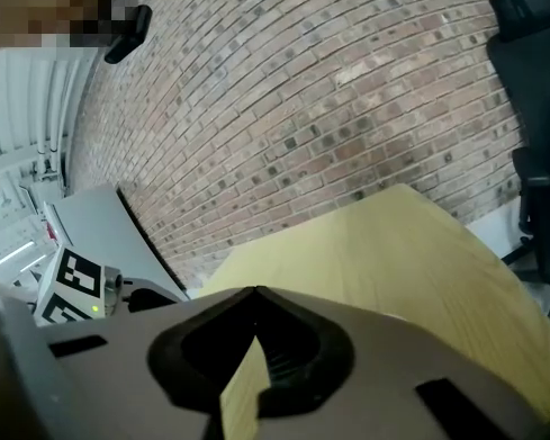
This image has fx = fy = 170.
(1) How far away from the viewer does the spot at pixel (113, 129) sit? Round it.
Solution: Approx. 32in
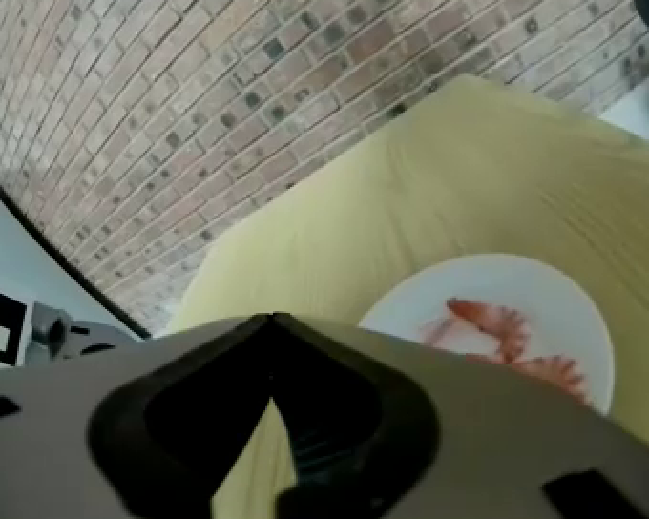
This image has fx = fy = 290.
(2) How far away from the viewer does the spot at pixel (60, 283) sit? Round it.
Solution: Approx. 40in
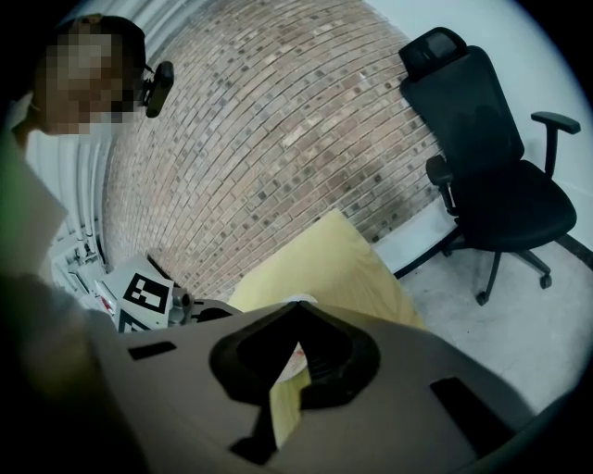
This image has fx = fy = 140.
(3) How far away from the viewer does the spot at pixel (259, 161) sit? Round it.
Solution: Approx. 26in
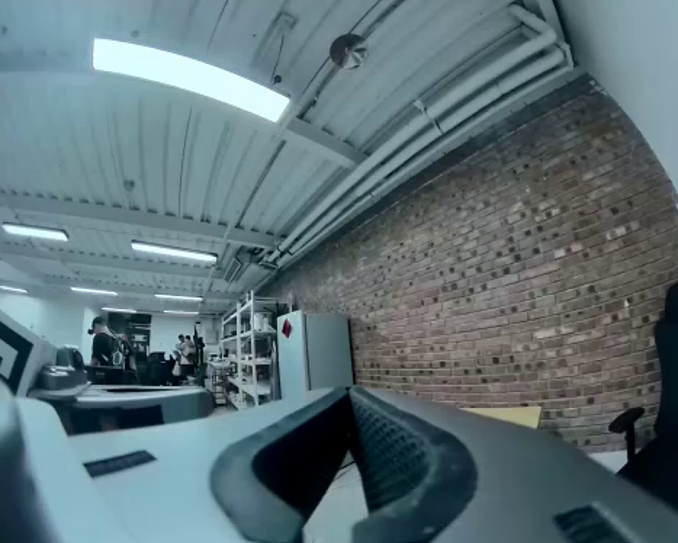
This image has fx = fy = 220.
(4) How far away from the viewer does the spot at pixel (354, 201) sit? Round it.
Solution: Approx. 84in
